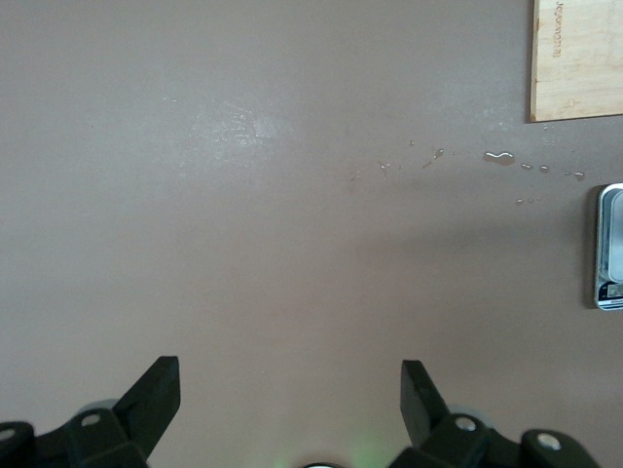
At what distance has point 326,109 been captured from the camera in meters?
0.556

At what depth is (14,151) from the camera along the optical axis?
22.46 inches

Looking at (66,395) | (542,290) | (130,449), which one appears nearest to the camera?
(130,449)

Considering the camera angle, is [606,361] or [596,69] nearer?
[596,69]

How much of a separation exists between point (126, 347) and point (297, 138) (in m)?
0.454

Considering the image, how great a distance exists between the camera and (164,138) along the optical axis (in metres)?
0.566

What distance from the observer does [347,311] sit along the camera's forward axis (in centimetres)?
62.4

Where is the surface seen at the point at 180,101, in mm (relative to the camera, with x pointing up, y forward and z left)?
(201, 554, 198)

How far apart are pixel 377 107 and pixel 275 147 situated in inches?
6.34

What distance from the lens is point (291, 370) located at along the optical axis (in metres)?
0.648

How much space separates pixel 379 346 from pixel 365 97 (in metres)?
0.400

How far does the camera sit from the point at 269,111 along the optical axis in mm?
557

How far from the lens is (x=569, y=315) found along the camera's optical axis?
0.622m

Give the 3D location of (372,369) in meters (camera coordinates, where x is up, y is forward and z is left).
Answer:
(-0.224, 0.646, -0.099)

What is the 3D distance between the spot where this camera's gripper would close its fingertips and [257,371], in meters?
0.521

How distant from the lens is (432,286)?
61.3cm

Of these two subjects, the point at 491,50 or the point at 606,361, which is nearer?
the point at 491,50

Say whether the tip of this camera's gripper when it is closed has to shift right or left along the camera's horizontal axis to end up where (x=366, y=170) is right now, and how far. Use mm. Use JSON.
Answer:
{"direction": "right", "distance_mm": 89}

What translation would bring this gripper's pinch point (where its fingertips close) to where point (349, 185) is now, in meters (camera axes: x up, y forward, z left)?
(0.143, 0.415, -0.065)

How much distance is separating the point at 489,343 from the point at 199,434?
0.535 m

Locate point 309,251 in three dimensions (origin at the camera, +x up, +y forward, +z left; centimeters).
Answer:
(-2.0, 60.2, 0.9)

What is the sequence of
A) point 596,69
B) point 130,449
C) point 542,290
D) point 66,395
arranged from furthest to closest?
point 66,395
point 542,290
point 596,69
point 130,449

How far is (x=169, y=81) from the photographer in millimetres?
548

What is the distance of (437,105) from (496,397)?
503 mm

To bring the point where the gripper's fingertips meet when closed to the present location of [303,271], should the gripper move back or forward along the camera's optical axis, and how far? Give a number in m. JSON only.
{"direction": "forward", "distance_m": 0.445}

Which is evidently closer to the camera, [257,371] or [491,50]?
[491,50]

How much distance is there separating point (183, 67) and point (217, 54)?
0.176 feet
